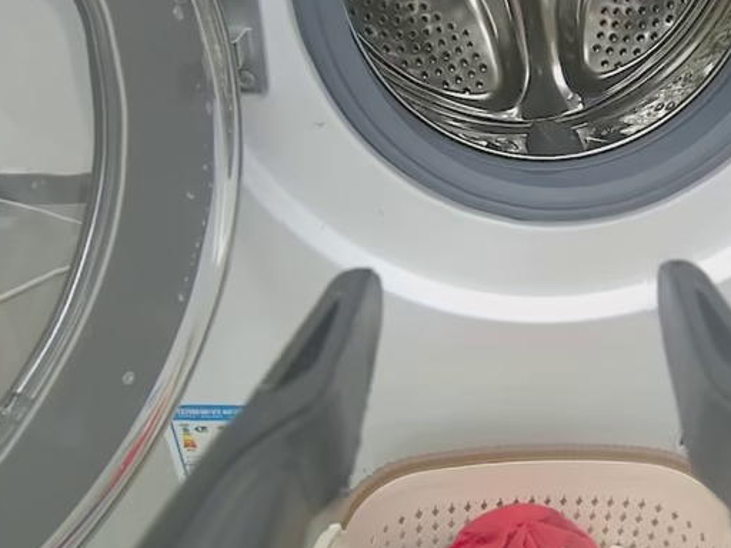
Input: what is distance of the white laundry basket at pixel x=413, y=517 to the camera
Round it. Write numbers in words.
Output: fifty-six centimetres
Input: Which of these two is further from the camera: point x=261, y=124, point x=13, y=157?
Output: point x=261, y=124
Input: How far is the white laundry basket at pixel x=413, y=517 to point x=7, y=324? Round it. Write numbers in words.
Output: thirty-three centimetres
